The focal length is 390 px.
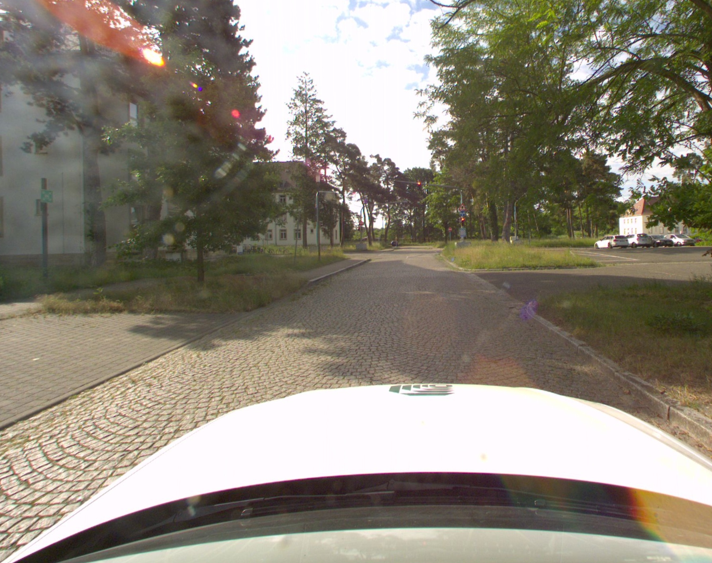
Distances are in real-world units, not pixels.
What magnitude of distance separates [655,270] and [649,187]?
43.8 feet

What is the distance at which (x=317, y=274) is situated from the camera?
57.7 ft

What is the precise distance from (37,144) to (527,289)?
90.8 feet

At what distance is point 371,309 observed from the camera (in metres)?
8.70

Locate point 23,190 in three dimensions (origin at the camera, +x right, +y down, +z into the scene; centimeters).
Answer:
(-1831, -524, 2464)

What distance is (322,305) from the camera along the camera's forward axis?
9.68 meters

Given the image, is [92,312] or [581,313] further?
[92,312]

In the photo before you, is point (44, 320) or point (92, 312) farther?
point (92, 312)

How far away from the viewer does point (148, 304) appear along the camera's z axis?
10.3m

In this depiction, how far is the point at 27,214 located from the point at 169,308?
2051cm

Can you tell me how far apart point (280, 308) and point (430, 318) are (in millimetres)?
4047

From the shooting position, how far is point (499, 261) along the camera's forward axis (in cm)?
1896

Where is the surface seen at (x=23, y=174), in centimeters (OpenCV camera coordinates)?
(-1836, -609, 2459)

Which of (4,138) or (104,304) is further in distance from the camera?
(4,138)

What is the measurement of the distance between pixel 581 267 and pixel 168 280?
17.3 metres

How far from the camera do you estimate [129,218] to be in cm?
2765

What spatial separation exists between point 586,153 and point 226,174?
1054 centimetres

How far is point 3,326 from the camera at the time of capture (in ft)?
29.4

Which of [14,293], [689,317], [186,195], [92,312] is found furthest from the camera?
[14,293]

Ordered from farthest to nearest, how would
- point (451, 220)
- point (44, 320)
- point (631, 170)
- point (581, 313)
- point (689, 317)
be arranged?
point (451, 220) > point (44, 320) > point (631, 170) > point (581, 313) > point (689, 317)

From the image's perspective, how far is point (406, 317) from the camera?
762 cm

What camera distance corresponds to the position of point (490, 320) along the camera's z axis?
23.3 feet

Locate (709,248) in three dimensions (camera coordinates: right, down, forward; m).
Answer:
(4.24, -0.37, 4.02)
